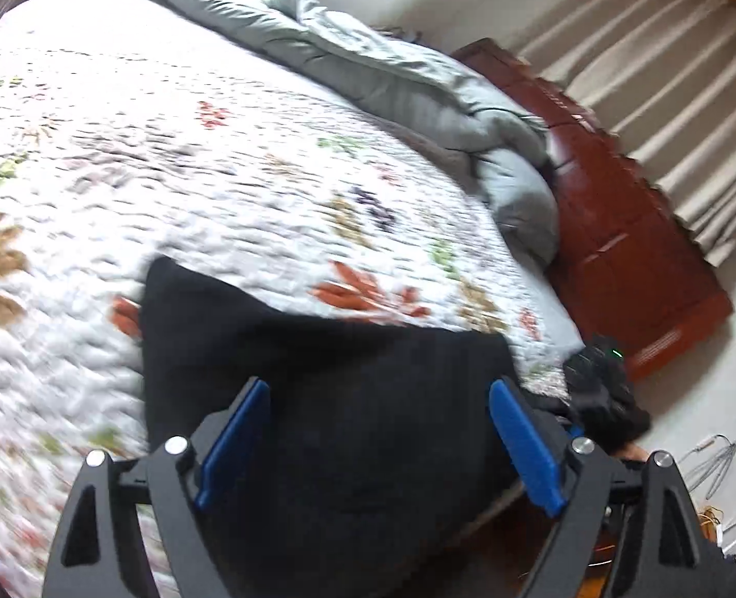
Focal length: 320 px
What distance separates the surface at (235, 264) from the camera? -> 25.9 cm
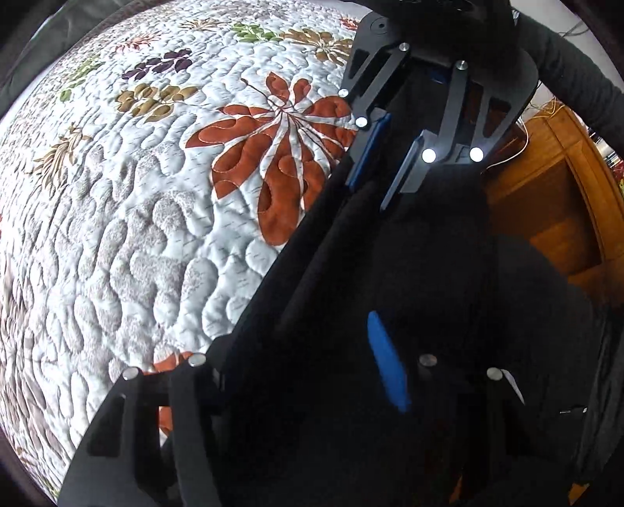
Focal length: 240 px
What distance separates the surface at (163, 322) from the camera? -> 11.9 cm
